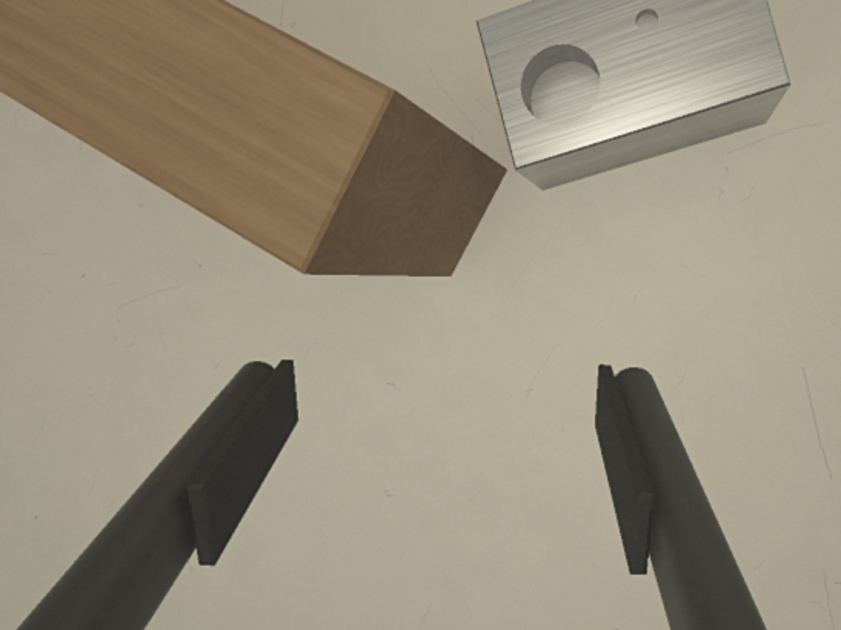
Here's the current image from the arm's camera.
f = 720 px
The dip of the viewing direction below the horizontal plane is 71°.
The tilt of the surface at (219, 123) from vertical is 90°.
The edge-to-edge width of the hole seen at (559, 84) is 0.02 m.
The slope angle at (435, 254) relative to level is 90°.
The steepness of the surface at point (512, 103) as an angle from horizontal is 1°.
